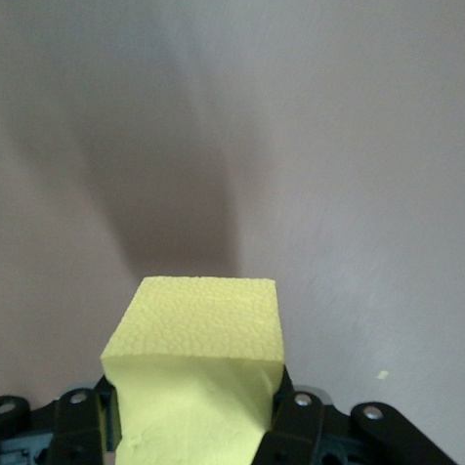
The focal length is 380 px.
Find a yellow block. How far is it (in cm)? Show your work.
Location: (193, 355)
Opposite edges: (105, 370), (281, 370)
Span in the image = 281 - 105 = 176 px
True span: about 5.6 cm
Depth = focal length * true span / span in the image = 380 * 5.6 / 176 = 12.1 cm
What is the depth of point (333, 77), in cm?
20.4
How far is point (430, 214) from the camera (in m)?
0.221
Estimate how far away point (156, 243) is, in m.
0.236
